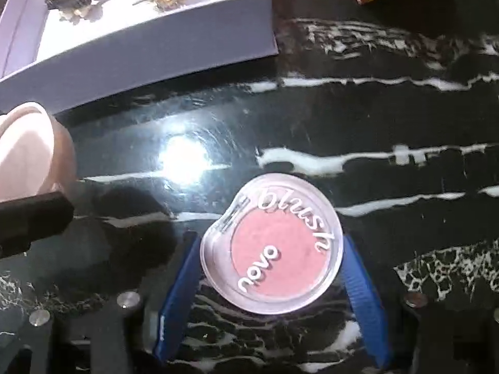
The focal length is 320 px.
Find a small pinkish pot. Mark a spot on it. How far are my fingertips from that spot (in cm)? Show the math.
Where the fingertips would meet: pixel (272, 242), depth ≈ 12.9 cm
Small pinkish pot: pixel (271, 255), depth ≈ 11.5 cm
Ahead = object depth - fingertip depth = 11.5 - 12.9 = -1.4 cm
Right of the fingertips ≈ 0.0 cm
Down from the fingertips ≈ 0.1 cm
Distance = sqrt(ahead^2 + right^2 + down^2) = sqrt((-1.4)^2 + 0.0^2 + 0.1^2) = 1.4 cm
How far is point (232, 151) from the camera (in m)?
0.191
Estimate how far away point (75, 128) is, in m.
0.203
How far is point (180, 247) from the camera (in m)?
0.105
